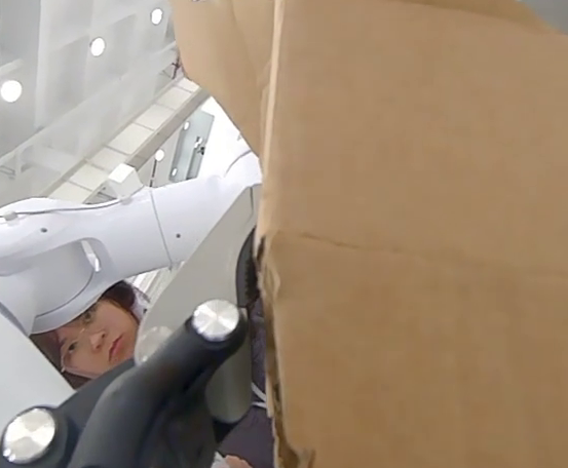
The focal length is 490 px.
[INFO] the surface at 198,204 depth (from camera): 0.6 metres
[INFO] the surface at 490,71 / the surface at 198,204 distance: 0.5 metres
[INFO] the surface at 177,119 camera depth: 6.2 metres
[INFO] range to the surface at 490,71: 0.1 metres
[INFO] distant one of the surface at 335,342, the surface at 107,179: The surface at 107,179
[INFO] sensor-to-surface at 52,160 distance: 5.4 metres
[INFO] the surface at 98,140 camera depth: 6.0 metres
